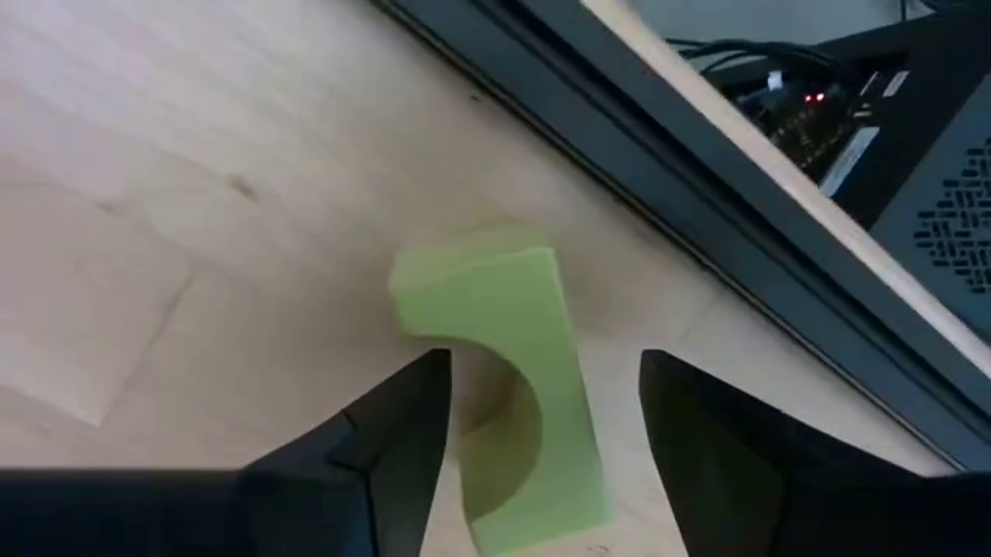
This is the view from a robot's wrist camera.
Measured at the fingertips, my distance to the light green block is 2.7 centimetres.
